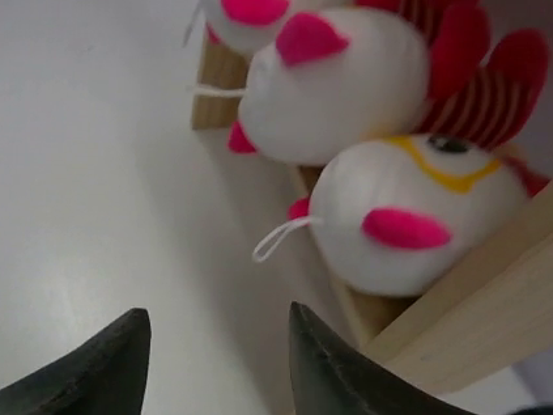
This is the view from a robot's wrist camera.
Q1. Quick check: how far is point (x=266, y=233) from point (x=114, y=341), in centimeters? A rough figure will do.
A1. 49 cm

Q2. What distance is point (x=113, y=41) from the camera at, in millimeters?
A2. 713 mm

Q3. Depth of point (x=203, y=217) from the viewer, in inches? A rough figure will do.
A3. 23 in

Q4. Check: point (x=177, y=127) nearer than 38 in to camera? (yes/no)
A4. yes

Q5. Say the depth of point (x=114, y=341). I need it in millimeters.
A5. 108 mm

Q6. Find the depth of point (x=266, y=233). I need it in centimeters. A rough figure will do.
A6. 59 cm

